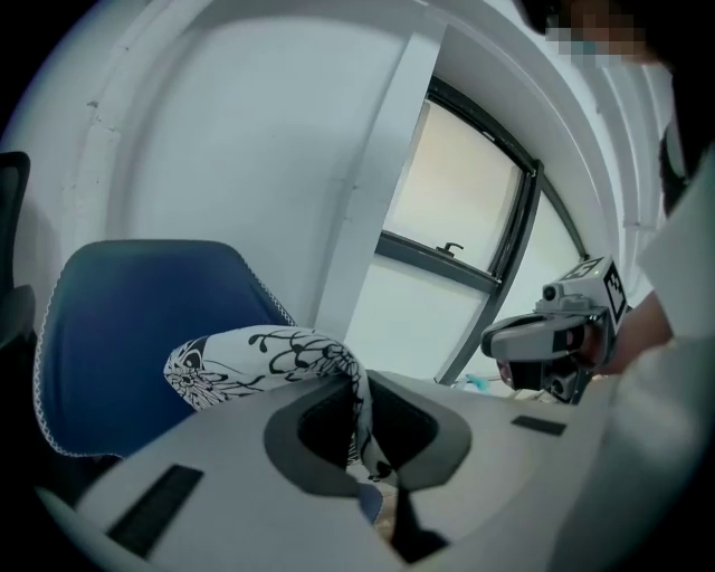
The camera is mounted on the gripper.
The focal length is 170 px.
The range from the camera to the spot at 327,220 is 37.9 centimetres.
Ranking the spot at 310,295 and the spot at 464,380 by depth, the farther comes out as the spot at 464,380.
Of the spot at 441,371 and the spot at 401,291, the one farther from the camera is the spot at 441,371.
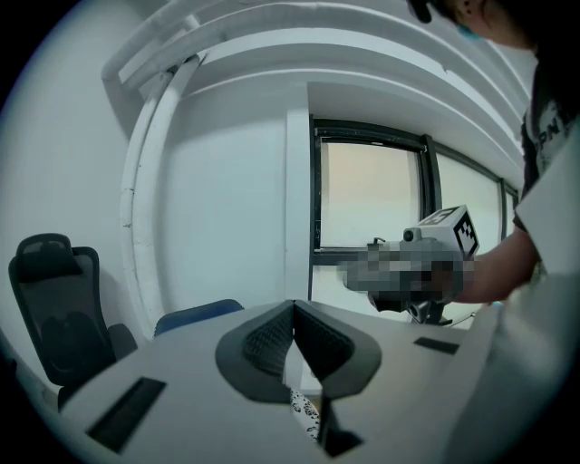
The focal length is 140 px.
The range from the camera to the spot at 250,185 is 54.1 centimetres.
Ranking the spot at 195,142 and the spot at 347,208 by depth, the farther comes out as the spot at 347,208.
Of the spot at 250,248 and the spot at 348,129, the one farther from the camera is the spot at 348,129.
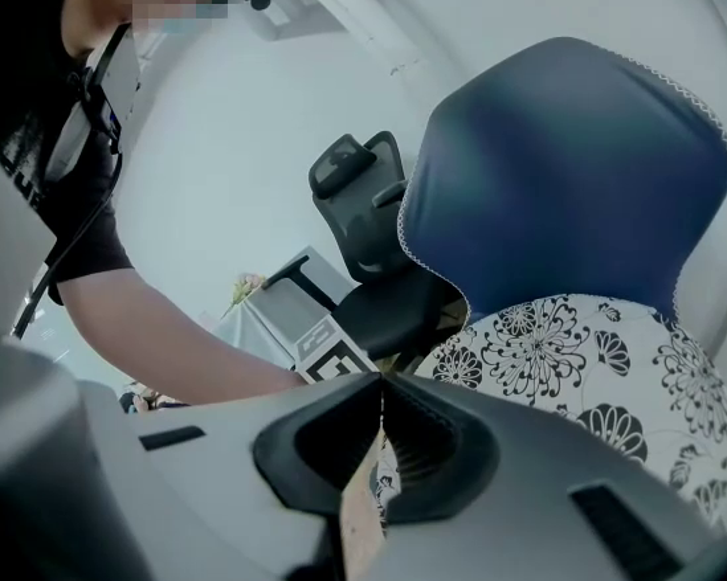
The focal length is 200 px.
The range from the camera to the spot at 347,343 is 21.8 centimetres.
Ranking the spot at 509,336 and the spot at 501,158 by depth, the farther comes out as the spot at 509,336.
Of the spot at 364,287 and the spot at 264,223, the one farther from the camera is the spot at 264,223.
